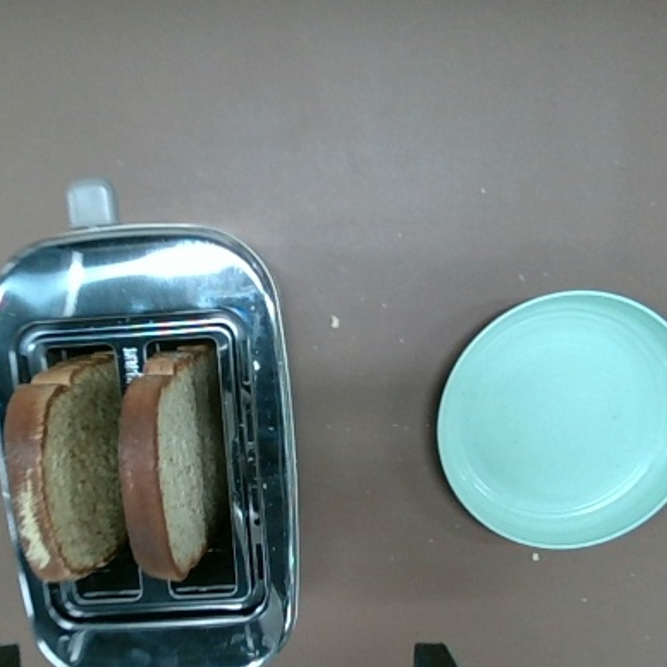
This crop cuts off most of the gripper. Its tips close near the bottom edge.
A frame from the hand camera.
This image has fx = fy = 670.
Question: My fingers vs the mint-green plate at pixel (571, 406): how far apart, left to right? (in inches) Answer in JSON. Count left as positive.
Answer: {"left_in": -9.8}

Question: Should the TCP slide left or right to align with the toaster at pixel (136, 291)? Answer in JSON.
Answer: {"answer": "left"}

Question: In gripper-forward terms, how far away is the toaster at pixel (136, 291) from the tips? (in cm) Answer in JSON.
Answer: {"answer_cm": 17.6}

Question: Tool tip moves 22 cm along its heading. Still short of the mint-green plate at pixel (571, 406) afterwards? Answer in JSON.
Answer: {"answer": true}

